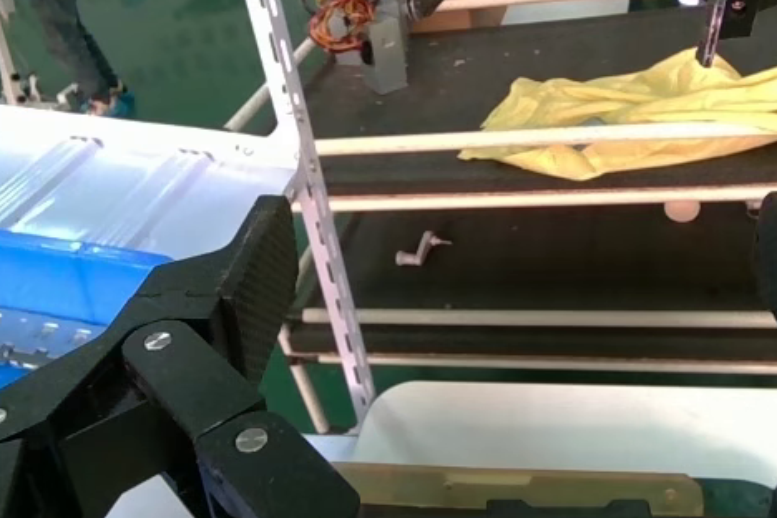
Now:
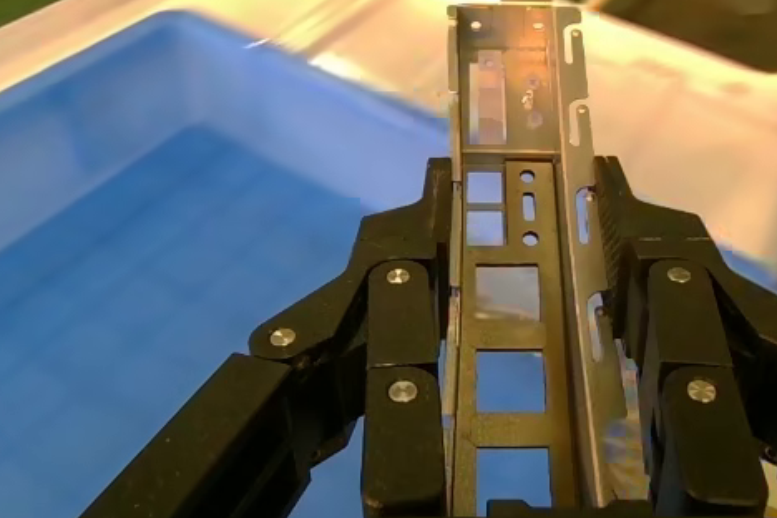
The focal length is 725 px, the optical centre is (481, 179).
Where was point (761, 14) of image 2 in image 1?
[396, 90]
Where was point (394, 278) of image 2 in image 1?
on the gripper
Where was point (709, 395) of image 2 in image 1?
on the gripper
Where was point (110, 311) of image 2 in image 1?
out of view
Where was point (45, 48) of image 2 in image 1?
out of view
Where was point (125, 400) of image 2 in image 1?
out of view
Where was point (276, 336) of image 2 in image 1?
on the gripper
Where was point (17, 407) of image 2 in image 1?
out of view
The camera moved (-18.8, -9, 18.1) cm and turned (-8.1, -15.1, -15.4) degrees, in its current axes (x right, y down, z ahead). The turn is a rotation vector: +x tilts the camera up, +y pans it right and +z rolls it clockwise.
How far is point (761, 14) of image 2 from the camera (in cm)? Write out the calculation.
Match in image 1: (396, 90)
Lens distortion: small
With the camera's turn undone = (396, 90) rotated by (8.1, 15.1, 15.4) degrees = (629, -11)
Disparity in x = 629 - 761 = -132 px
Pixels from centre = 629 - 481 = 148 px
Depth = (focal length * move right - pixels from centre * move ahead) / disparity = (725 * (-18.8) - 148 * 18.1) / (-132) = (-13630 - 2678.8) / (-132) = -16308.8 / (-132) = 123.6 cm
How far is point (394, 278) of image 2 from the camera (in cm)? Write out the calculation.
Match in image 1: it moves with the camera, so can't triangulate
Estimated depth: about 11.9 cm
